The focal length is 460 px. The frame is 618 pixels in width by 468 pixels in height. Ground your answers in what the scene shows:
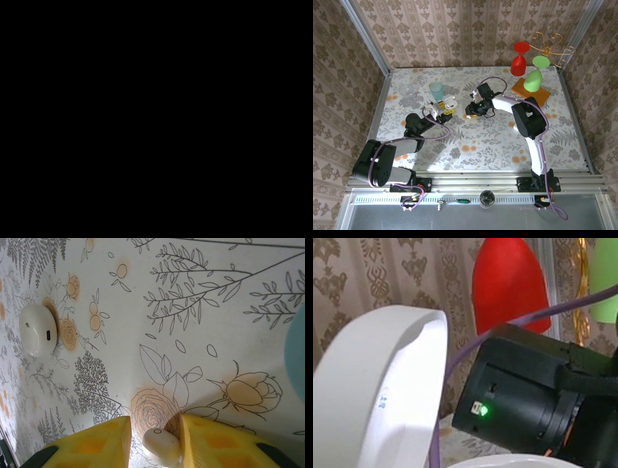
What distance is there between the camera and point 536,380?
0.853 feet

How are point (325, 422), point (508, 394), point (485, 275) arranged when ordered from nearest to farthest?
point (325, 422) → point (508, 394) → point (485, 275)

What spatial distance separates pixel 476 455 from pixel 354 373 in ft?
1.806

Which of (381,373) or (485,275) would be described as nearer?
(381,373)

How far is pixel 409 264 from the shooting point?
0.688 m

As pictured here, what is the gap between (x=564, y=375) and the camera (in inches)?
10.02

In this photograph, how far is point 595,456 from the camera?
9.97 inches

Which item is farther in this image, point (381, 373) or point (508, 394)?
point (508, 394)

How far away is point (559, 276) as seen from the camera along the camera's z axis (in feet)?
2.910

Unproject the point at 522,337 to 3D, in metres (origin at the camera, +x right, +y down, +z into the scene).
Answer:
(0.034, -0.009, 0.271)

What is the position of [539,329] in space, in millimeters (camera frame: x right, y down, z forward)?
(78, -24, 486)

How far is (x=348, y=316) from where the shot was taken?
0.617 m

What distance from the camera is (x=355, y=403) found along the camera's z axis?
0.056 m

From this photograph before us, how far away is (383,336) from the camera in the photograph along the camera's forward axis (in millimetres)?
63

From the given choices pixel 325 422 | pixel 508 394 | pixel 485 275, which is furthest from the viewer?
pixel 485 275

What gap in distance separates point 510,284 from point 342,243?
0.250m

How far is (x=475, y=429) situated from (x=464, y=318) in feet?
1.703

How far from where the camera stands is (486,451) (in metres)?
0.595

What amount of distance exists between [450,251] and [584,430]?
52.9 cm

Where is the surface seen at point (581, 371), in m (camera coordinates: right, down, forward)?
(0.065, 0.011, 0.254)

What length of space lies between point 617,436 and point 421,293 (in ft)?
1.627
